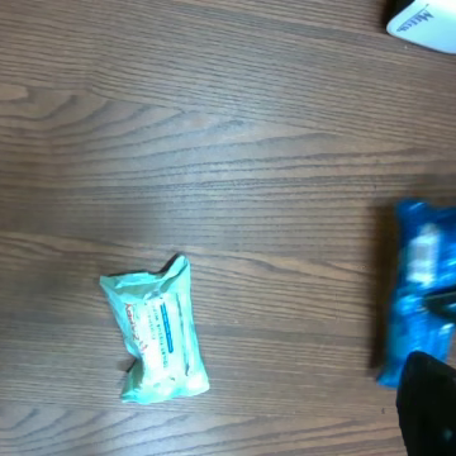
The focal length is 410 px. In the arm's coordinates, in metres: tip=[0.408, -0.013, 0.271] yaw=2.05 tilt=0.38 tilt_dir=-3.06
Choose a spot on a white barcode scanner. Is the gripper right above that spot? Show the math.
White barcode scanner: at (454, 25)
Going straight down, the gripper lands at: (127, 233)
Error right in the image ≈ 0.268 m
Error up in the image ≈ 0.181 m
Image right, in the arm's axes = (cos(yaw), sin(yaw)) = (cos(2.05), sin(2.05)) = (-0.461, 0.887)
Image up, in the arm's axes = (-sin(yaw), cos(yaw)) = (-0.887, -0.461)
Move = error right * image right + error up * image up = 0.268 * (-0.461, 0.887) + 0.181 * (-0.887, -0.461) = (-0.284, 0.154) m
Goal = tip + move = (0.408, -0.013) + (-0.284, 0.154) = (0.124, 0.141) m
Length of the move = sqrt((-0.284)^2 + 0.154^2) = 0.323 m
Lined up (within 0.02 m)? 0.323 >= 0.02, so no
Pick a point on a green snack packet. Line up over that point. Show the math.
Green snack packet: at (150, 297)
Going straight down, the gripper lands at: (127, 233)
Error right in the image ≈ 0.018 m
Error up in the image ≈ -0.050 m
Image right, in the arm's axes = (cos(yaw), sin(yaw)) = (cos(2.05), sin(2.05)) = (-0.461, 0.887)
Image up, in the arm's axes = (-sin(yaw), cos(yaw)) = (-0.887, -0.461)
Move = error right * image right + error up * image up = 0.018 * (-0.461, 0.887) + (-0.050) * (-0.887, -0.461) = (0.036, 0.039) m
Goal = tip + move = (0.408, -0.013) + (0.036, 0.039) = (0.444, 0.026) m
Length of the move = sqrt(0.036^2 + 0.039^2) = 0.053 m
Lined up before the move (within 0.02 m)? 0.053 >= 0.02, so no
